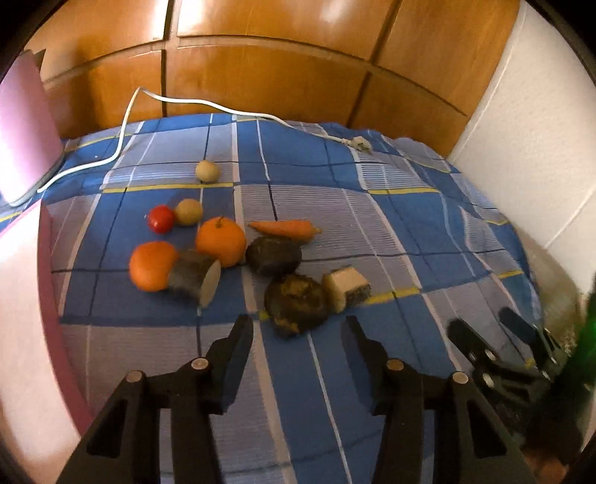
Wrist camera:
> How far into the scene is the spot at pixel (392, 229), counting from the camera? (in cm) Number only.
26.4
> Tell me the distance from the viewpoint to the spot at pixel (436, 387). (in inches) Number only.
2.4
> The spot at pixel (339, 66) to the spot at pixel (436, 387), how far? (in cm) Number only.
49.6
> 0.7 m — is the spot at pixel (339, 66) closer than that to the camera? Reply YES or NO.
YES.
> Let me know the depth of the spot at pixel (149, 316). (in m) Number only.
0.141
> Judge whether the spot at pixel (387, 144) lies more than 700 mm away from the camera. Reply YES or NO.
NO.
